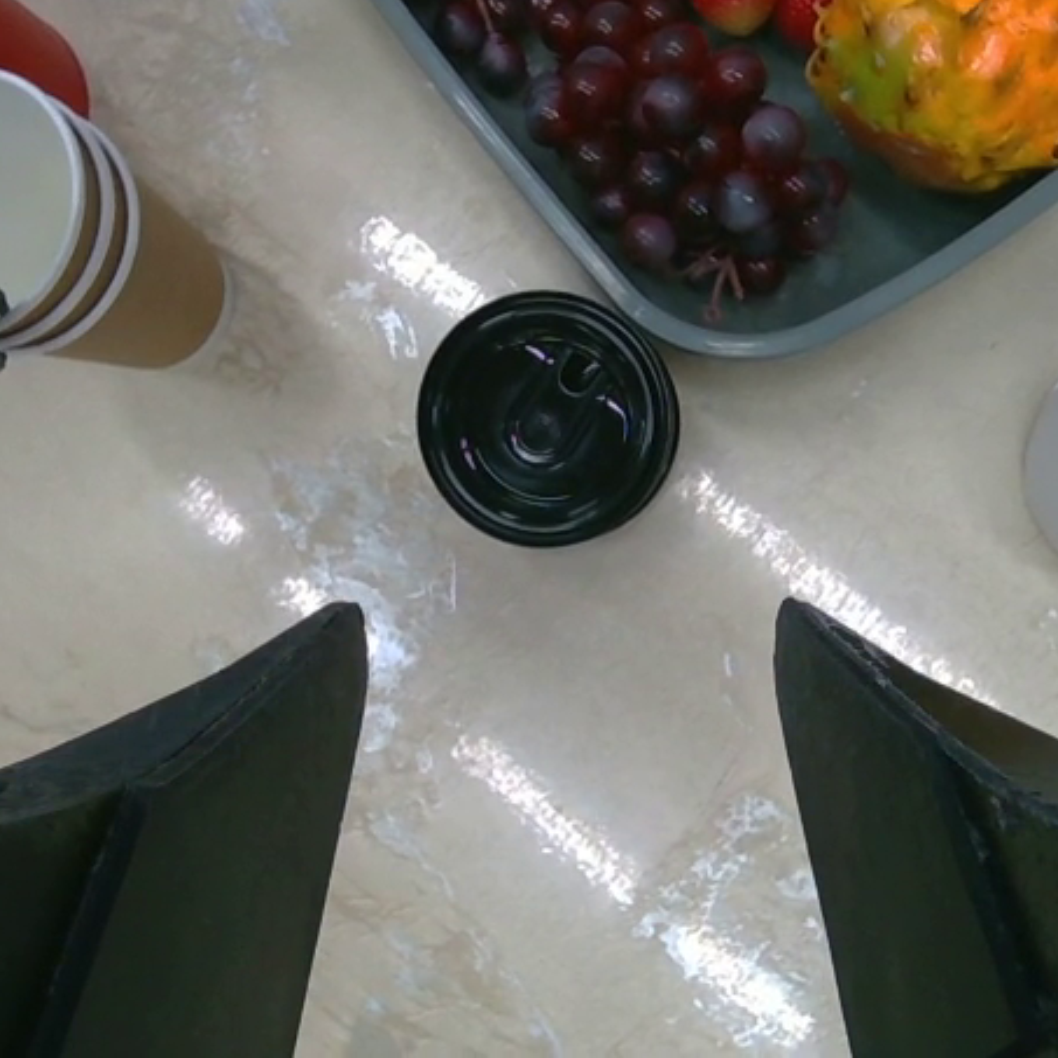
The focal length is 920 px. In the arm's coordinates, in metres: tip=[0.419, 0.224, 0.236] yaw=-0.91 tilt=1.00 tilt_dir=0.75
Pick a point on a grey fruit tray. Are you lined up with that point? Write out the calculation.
Grey fruit tray: pixel (909, 239)
Spot straight below the gripper: (650, 619)
Gap right in the picture ≈ 0.103 m
Gap up in the picture ≈ 0.145 m
Picture right, in the arm's axes = (cos(yaw), sin(yaw)) = (cos(-0.91), sin(-0.91)) = (0.614, -0.790)
Picture up, in the arm's axes = (-sin(yaw), cos(yaw)) = (0.790, 0.614)
Move = gap right × picture right + gap up × picture up = 0.103 × (0.614, -0.790) + 0.145 × (0.790, 0.614) = (0.178, 0.008) m
Goal = tip + move = (0.419, 0.224) + (0.178, 0.008) = (0.597, 0.232) m
Distance to move = √(0.178² + 0.008²) = 0.178 m
Lined up (within 0.02 m)? 0.178 ≥ 0.02, so no
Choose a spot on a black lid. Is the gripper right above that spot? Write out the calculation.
Black lid: pixel (550, 398)
Spot straight below the gripper: (650, 619)
Gap right in the picture ≈ -0.034 m
Gap up in the picture ≈ 0.081 m
Picture right, in the arm's axes = (cos(yaw), sin(yaw)) = (cos(-0.91), sin(-0.91)) = (0.614, -0.790)
Picture up, in the arm's axes = (-sin(yaw), cos(yaw)) = (0.790, 0.614)
Move = gap right × picture right + gap up × picture up = -0.034 × (0.614, -0.790) + 0.081 × (0.790, 0.614) = (0.043, 0.077) m
Goal = tip + move = (0.419, 0.224) + (0.043, 0.077) = (0.462, 0.301) m
Distance to move = √(0.043² + 0.077²) = 0.088 m
Lined up (within 0.02 m)? 0.088 ≥ 0.02, so no
